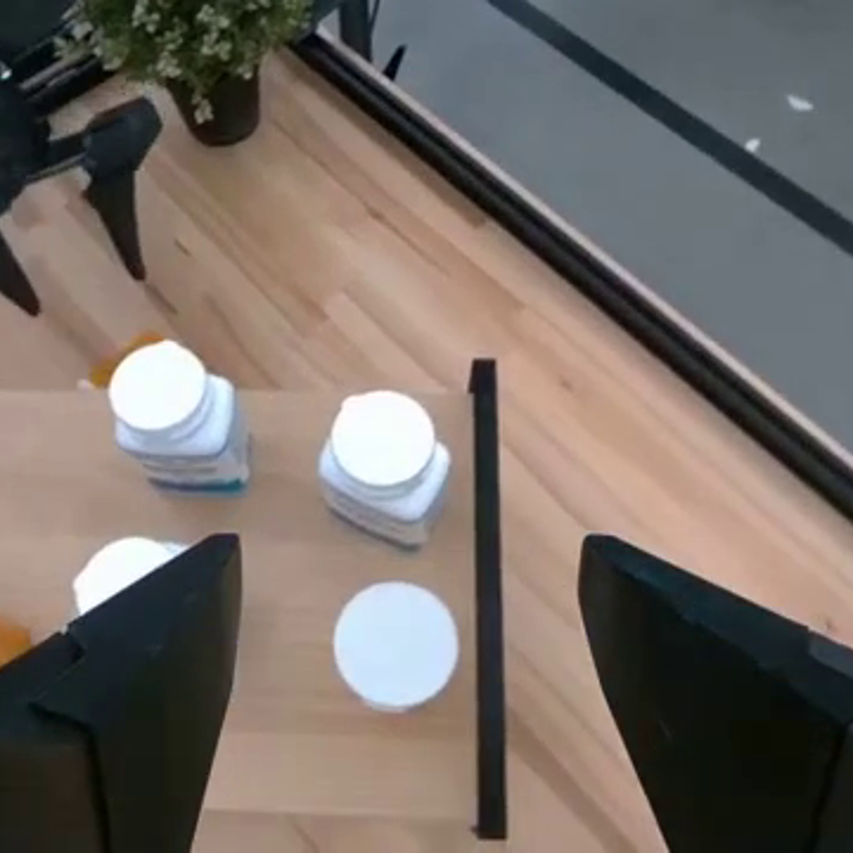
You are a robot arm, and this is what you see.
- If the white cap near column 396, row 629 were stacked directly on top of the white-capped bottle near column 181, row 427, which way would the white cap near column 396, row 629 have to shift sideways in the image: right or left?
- Left.
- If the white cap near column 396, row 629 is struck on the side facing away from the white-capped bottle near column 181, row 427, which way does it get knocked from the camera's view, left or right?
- Left.
